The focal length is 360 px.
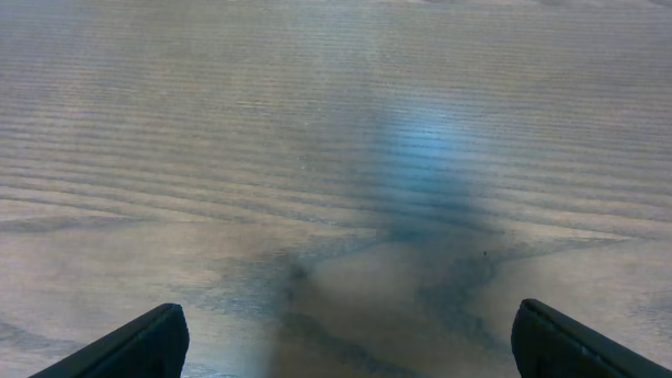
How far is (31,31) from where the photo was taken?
26.4 centimetres

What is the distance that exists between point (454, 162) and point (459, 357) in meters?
0.10

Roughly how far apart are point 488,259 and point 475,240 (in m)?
0.01

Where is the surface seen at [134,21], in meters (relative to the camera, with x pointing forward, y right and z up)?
(0.265, -0.149, 0.124)

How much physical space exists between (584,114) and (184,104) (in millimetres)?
251

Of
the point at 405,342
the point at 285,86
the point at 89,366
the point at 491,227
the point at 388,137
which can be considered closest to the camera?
the point at 89,366

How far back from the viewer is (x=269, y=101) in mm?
228

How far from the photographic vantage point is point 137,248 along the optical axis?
18.9cm

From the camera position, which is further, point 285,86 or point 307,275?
point 285,86

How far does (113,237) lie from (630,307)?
0.27 meters

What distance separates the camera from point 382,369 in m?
0.16

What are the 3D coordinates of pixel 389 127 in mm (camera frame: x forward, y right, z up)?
(216, 33, 37)

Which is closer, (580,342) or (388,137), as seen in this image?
(580,342)

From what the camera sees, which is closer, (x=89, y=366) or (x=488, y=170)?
(x=89, y=366)

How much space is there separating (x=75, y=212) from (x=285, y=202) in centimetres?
11.7

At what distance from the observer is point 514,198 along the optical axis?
0.19 meters

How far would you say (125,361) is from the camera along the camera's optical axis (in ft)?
0.23

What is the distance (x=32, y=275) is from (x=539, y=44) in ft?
1.10

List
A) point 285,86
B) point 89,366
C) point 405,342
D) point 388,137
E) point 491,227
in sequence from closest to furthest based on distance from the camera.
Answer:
1. point 89,366
2. point 405,342
3. point 491,227
4. point 388,137
5. point 285,86

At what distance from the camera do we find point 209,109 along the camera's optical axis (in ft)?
0.74

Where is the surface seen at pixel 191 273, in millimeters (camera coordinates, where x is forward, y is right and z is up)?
(182, -74, -43)

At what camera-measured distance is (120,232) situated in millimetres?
193

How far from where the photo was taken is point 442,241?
184 mm
